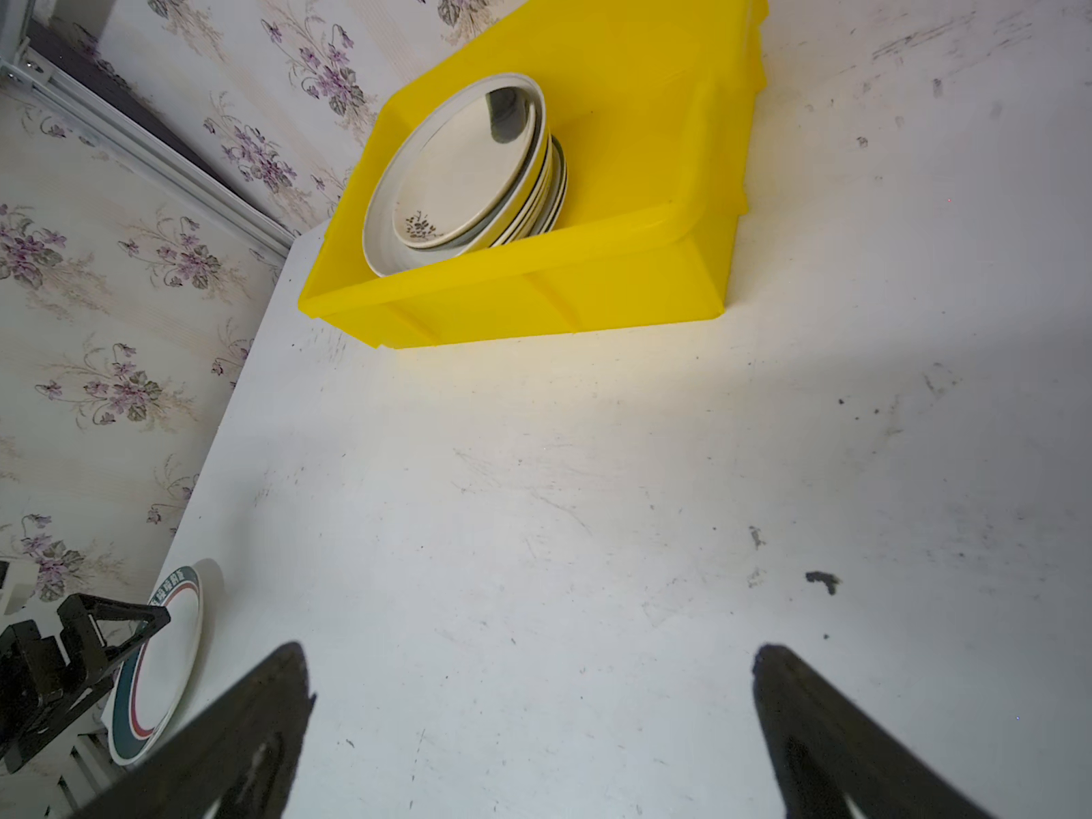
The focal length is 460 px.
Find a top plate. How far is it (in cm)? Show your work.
Position in the image: (465, 166)
Opposite edges: (397, 237), (532, 102)
Apparent span = √((532 − 397)² + (237 − 102)²) = 191 px
Actual span ≈ 14.8 cm
Distance from the camera = focal length × actual span ÷ apparent span = 460 × 14.8 ÷ 191 = 35.6 cm
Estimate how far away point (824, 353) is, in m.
0.23
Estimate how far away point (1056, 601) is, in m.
0.16
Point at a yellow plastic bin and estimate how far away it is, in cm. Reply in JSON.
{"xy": [648, 72], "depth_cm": 36.7}
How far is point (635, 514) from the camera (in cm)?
25.9
